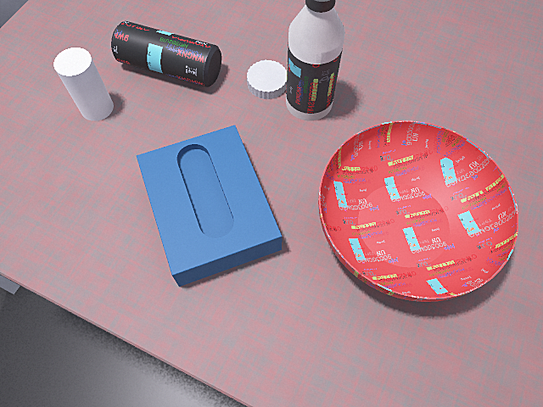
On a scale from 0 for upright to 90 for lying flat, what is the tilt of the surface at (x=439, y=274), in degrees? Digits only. 61
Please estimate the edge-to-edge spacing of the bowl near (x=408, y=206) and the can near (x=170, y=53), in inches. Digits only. 7.7
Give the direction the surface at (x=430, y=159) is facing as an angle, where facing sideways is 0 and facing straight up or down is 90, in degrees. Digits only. 50
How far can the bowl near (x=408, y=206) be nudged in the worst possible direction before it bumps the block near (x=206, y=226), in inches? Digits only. 1.7
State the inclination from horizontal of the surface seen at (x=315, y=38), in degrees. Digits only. 63
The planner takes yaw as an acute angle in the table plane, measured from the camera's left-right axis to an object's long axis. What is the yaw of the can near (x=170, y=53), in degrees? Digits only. 20
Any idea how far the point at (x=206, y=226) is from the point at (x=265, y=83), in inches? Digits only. 8.5
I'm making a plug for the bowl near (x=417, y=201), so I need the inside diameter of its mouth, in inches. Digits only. 7.8
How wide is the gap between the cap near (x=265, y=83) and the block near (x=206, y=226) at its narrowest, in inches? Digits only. 3.0
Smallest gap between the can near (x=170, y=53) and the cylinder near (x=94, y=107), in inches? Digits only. 1.7
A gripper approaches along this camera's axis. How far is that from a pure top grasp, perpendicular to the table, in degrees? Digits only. 26
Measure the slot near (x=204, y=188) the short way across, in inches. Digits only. 1.4
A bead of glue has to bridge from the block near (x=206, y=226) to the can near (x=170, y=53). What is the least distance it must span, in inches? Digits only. 3.3
